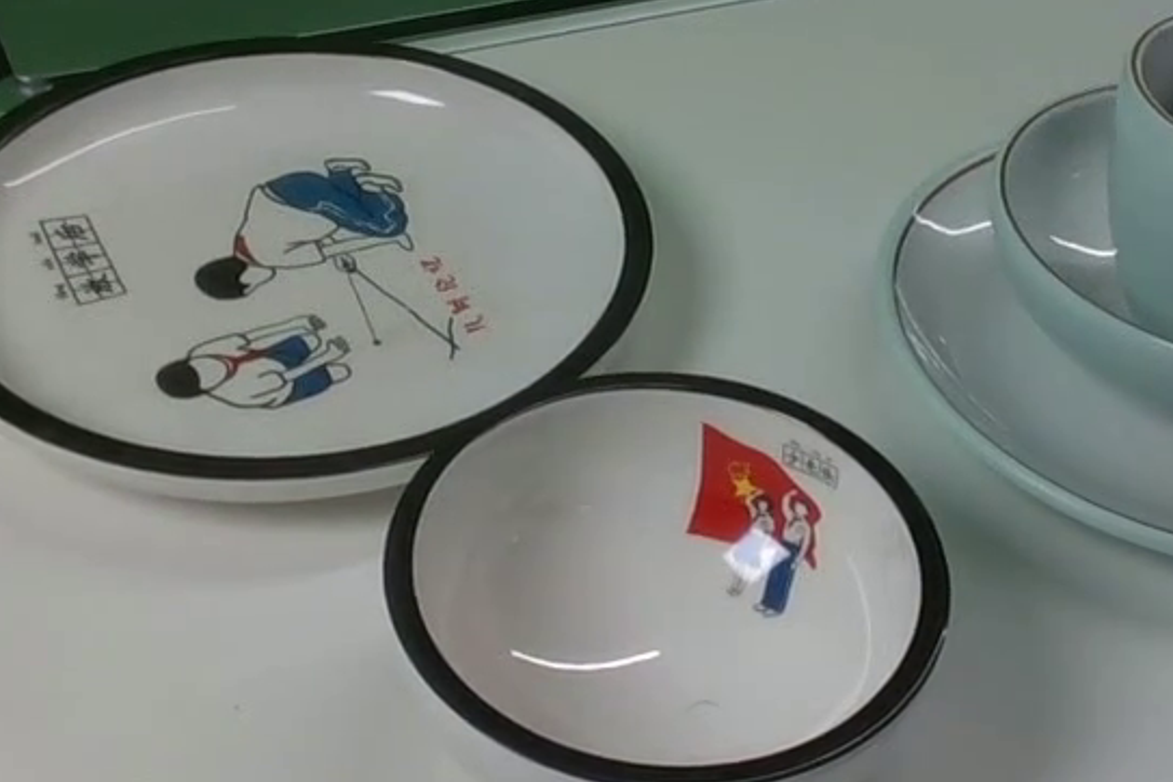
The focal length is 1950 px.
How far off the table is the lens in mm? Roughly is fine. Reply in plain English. It's 341 millimetres up.
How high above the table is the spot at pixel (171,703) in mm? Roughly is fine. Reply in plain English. It's 0 millimetres up.
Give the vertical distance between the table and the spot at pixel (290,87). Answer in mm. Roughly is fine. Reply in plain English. It's 16 millimetres up.
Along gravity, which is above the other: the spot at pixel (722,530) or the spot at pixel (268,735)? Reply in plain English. The spot at pixel (722,530) is higher.
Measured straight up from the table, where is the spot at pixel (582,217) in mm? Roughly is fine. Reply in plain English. It's 17 millimetres up.
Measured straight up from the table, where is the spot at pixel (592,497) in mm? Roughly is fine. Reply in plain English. It's 29 millimetres up.
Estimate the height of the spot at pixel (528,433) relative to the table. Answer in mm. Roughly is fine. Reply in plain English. It's 48 millimetres up.
